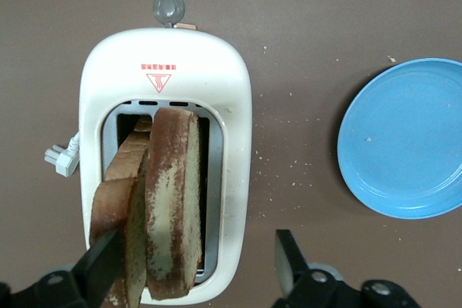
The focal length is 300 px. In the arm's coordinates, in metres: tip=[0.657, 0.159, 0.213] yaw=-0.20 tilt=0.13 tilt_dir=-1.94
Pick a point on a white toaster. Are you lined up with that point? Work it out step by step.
White toaster: pixel (168, 72)
Spot straight below the gripper: (200, 224)
Gap right in the picture ≈ -0.023 m
Gap up in the picture ≈ 0.088 m
Picture right, in the arm's axes = (cos(yaw), sin(yaw)) = (cos(-0.20), sin(-0.20)) = (0.980, -0.199)
Picture up, in the arm's axes = (-sin(yaw), cos(yaw)) = (0.199, 0.980)
Move = gap right × picture right + gap up × picture up = -0.023 × (0.980, -0.199) + 0.088 × (0.199, 0.980) = (-0.005, 0.091) m
Goal = tip + move = (0.657, 0.159) + (-0.005, 0.091) = (0.652, 0.250) m
Distance to move = √((-0.005)² + 0.091²) = 0.091 m
Lined up (within 0.02 m)? 0.091 ≥ 0.02, so no
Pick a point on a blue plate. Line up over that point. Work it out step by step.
Blue plate: pixel (403, 138)
Spot straight below the gripper: (200, 224)
Gap right in the picture ≈ 0.238 m
Gap up in the picture ≈ -0.004 m
Picture right, in the arm's axes = (cos(yaw), sin(yaw)) = (cos(-0.20), sin(-0.20)) = (0.980, -0.199)
Picture up, in the arm's axes = (-sin(yaw), cos(yaw)) = (0.199, 0.980)
Move = gap right × picture right + gap up × picture up = 0.238 × (0.980, -0.199) + (-0.004) × (0.199, 0.980) = (0.232, -0.051) m
Goal = tip + move = (0.657, 0.159) + (0.232, -0.051) = (0.889, 0.108) m
Distance to move = √(0.232² + (-0.051)²) = 0.238 m
Already lined up (within 0.02 m)? 0.238 ≥ 0.02, so no
